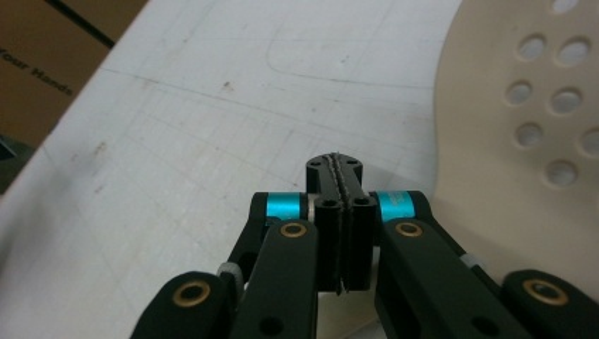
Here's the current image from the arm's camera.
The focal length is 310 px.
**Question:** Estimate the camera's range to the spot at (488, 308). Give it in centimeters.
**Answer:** 4.8 centimeters.

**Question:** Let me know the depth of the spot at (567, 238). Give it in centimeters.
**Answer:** 7.5 centimeters.

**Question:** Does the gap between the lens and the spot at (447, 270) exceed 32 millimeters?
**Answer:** Yes.

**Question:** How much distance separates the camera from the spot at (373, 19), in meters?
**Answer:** 0.154 meters.

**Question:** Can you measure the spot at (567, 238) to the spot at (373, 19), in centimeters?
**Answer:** 12.5 centimeters.

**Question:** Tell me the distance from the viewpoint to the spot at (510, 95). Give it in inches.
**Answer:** 3.5 inches.

